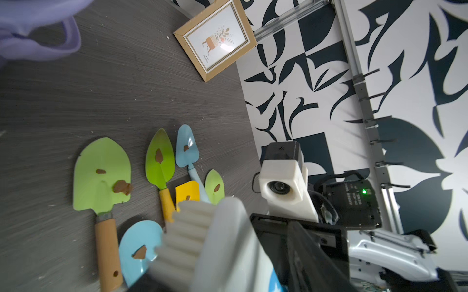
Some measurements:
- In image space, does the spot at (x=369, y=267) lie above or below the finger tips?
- The spot at (x=369, y=267) appears below the finger tips in the image.
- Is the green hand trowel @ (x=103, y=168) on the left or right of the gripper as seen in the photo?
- left
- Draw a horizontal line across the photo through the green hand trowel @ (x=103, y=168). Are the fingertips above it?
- No.
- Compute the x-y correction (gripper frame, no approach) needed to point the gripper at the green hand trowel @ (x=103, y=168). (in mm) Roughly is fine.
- You'd move 200 mm to the left and 55 mm down.
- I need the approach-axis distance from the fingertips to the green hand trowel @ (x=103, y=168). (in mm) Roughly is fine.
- 135 mm in the pointing direction.
